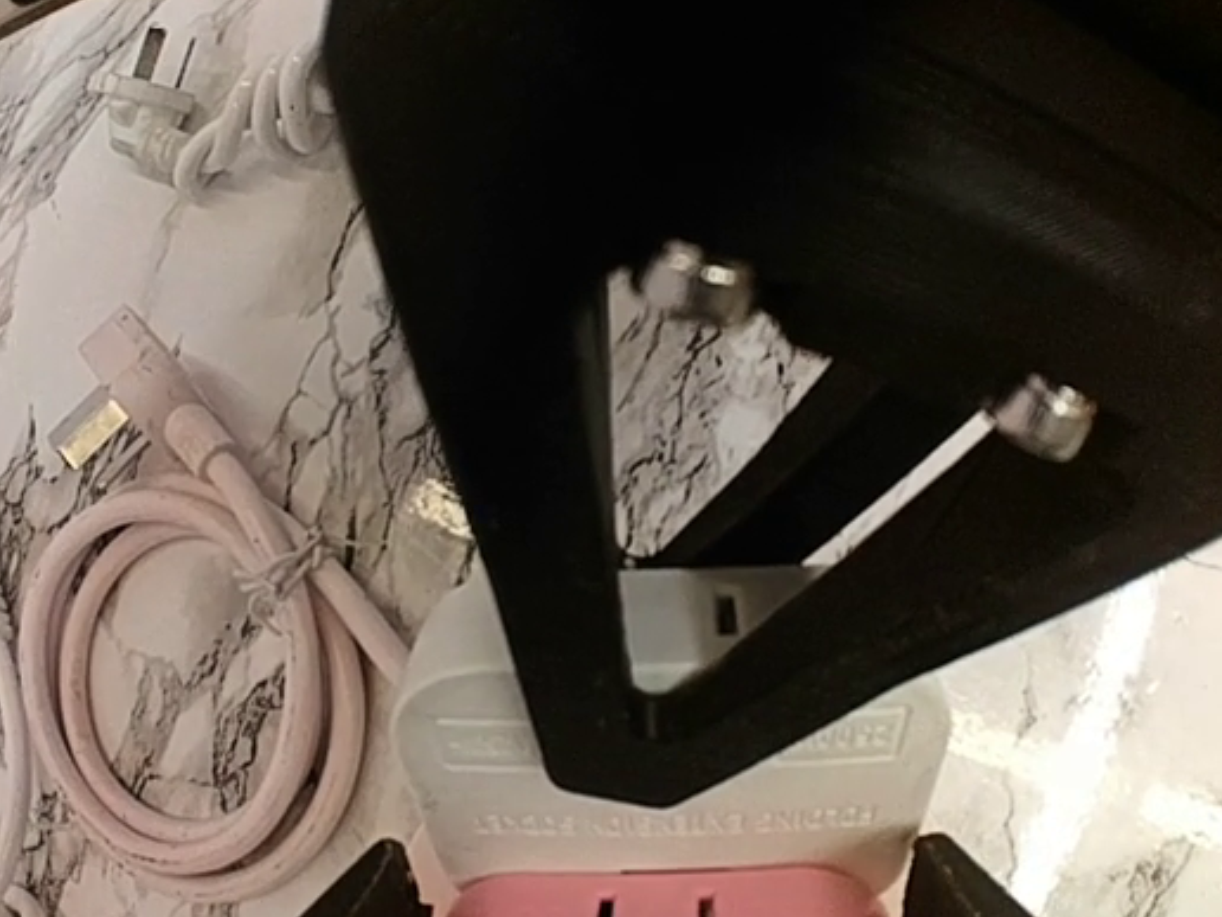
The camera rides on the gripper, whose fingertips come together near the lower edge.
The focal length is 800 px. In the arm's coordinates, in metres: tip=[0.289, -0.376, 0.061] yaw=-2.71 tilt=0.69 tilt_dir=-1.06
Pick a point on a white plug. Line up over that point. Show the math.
White plug: at (841, 802)
Spot straight below the gripper: (662, 880)
Error right in the image ≈ 0.022 m
Error up in the image ≈ 0.011 m
Image right, in the arm's axes = (cos(yaw), sin(yaw)) = (cos(-2.71), sin(-2.71)) = (-0.908, -0.418)
Image up, in the arm's axes = (-sin(yaw), cos(yaw)) = (0.418, -0.908)
Move = error right × image right + error up × image up = 0.022 × (-0.908, -0.418) + 0.011 × (0.418, -0.908) = (-0.015, -0.019) m
Target = tip + move = (0.289, -0.376) + (-0.015, -0.019) = (0.274, -0.395) m
Length of the move = √((-0.015)² + (-0.019)²) = 0.024 m
Lined up before moving (within 0.02 m)? 0.024 ≥ 0.02, so no
